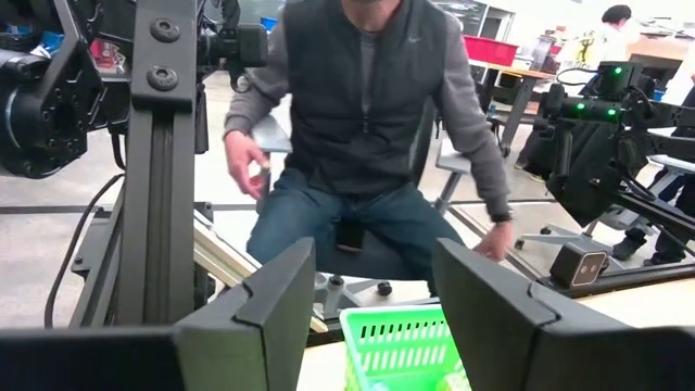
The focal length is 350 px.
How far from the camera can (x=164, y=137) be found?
12.5 centimetres

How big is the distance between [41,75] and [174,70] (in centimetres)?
5.9

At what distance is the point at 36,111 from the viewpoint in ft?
0.43

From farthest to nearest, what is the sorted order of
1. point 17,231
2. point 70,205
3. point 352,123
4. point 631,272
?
point 70,205
point 17,231
point 352,123
point 631,272

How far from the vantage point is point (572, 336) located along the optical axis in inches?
2.09

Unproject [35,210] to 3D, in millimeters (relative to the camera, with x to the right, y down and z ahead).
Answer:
(-1474, 80, 1661)

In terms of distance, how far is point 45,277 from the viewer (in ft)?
4.33

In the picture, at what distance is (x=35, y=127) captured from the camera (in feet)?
0.44

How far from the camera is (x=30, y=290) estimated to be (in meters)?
1.26

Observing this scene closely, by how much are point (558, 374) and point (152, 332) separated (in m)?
0.06

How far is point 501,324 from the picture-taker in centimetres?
7.0

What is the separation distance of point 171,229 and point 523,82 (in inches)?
166.94

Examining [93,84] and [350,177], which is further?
[350,177]

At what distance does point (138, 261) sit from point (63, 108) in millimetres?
84

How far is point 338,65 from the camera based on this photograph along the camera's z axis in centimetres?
71.1

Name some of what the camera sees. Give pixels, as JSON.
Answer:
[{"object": "seated person", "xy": [364, 121]}]

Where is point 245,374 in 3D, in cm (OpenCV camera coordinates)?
(-1.4, 2.6, 5.1)
